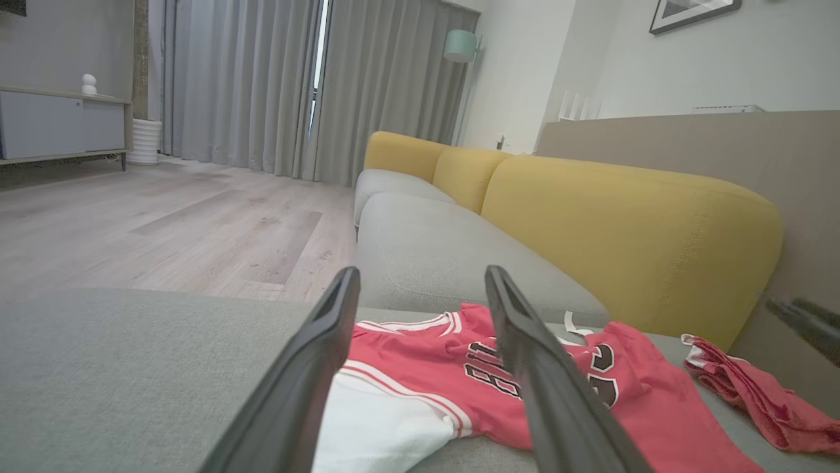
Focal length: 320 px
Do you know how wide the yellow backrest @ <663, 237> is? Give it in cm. 39.7 centimetres
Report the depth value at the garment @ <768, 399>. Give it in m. Estimated at 0.342 metres.
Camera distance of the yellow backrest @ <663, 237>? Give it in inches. The camera is 27.8 inches from the yellow backrest @ <663, 237>.
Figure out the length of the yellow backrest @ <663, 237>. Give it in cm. around 109.8 centimetres
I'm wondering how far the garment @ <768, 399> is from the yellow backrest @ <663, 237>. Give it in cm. roughly 44.1 centimetres
